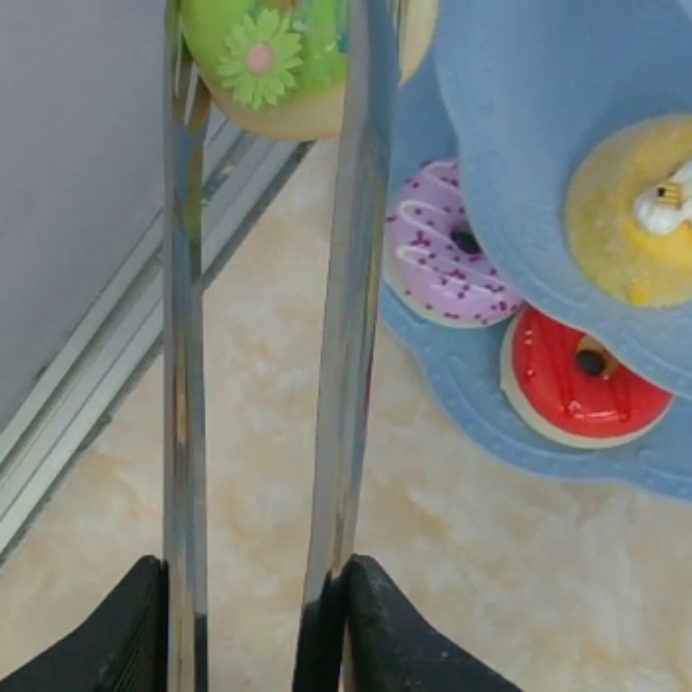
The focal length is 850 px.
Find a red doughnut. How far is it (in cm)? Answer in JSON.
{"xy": [585, 401], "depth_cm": 31.8}
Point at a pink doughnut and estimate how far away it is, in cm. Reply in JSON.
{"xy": [446, 282], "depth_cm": 32.8}
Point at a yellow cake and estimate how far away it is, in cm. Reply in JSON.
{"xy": [671, 186], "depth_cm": 22.9}
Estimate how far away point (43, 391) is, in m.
0.402
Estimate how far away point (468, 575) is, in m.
0.356
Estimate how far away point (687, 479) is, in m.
0.330
